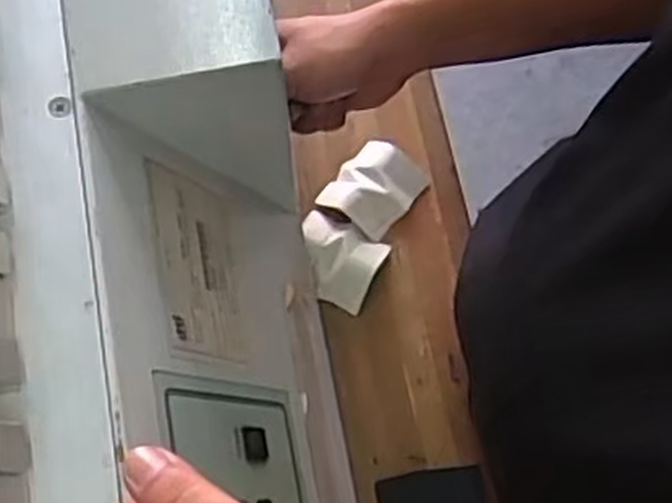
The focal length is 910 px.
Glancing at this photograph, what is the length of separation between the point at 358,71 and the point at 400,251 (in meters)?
0.141

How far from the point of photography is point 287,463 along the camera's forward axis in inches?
18.14

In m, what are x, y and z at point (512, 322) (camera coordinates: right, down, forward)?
(0.081, 0.033, 0.419)

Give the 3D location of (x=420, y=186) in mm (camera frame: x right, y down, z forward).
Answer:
(59, -46, 645)

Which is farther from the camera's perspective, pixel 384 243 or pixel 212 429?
pixel 384 243

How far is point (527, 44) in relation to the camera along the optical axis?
543 mm

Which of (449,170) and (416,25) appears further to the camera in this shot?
(449,170)

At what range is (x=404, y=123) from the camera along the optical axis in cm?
64.7

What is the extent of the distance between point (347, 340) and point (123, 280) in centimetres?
25.7

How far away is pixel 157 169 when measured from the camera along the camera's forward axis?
16.90 inches

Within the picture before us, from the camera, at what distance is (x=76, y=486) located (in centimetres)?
34.1

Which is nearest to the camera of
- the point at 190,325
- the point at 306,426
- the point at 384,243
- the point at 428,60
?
the point at 190,325

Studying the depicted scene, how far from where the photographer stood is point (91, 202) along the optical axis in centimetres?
37.6

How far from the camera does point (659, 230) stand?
1.038ft

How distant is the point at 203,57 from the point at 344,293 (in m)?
0.259

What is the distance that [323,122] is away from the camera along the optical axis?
582 millimetres

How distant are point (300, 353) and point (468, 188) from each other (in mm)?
977

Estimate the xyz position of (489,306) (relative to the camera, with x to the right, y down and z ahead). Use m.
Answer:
(0.077, 0.028, 0.459)

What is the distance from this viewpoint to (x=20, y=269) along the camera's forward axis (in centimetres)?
36.7

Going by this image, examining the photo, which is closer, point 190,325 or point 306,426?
point 190,325

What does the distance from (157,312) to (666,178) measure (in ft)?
0.702

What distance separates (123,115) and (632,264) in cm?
22.5

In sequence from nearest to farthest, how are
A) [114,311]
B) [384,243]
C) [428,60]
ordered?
[114,311]
[428,60]
[384,243]
